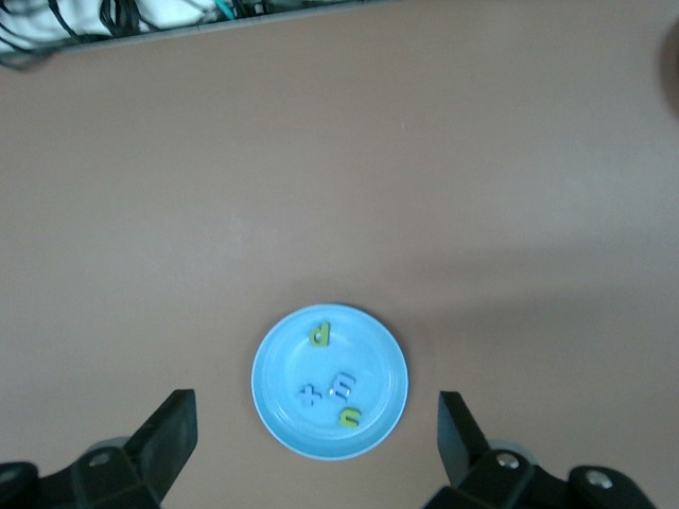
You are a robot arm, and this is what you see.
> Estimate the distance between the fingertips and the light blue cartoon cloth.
I can't see the light blue cartoon cloth here.
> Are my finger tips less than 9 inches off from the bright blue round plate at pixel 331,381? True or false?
False
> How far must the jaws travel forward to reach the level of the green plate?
I'd need a view that shows the green plate, and this one doesn't.
